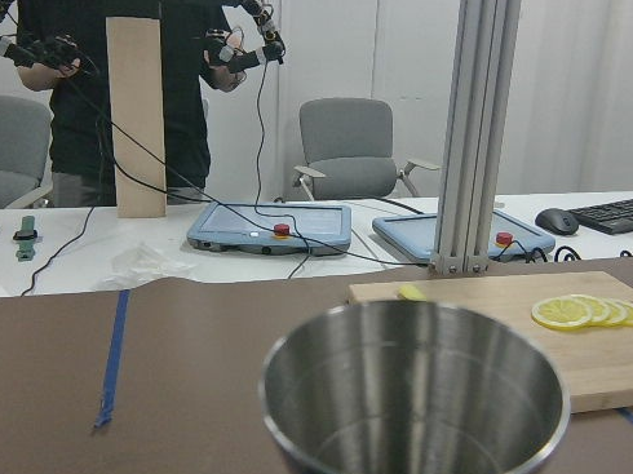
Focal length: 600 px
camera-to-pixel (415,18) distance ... 8.4 ft.
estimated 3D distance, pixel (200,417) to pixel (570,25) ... 8.9 ft.
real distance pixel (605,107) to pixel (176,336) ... 8.0 ft.
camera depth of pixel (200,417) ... 1.5 ft.
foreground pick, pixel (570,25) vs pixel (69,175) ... Pixel (69,175).
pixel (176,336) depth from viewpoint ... 1.9 ft.
